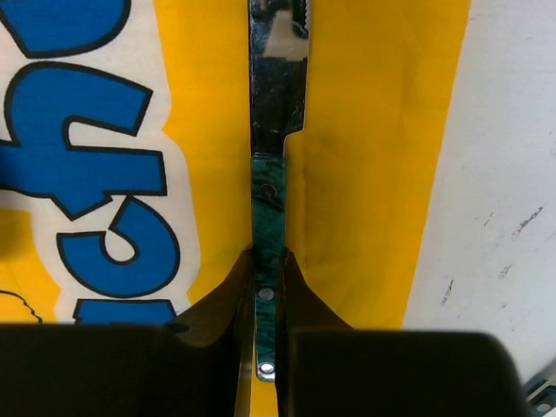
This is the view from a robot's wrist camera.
Judging by eye, the spot at pixel [192, 159] is 13 cm from the camera.
Out of the mat near [379, 128] and the spot at pixel [364, 260], the one further from the camera is the spot at pixel [364, 260].
Of the knife near [278, 79] and the spot at pixel [17, 285], the lower depth value goes to the knife near [278, 79].
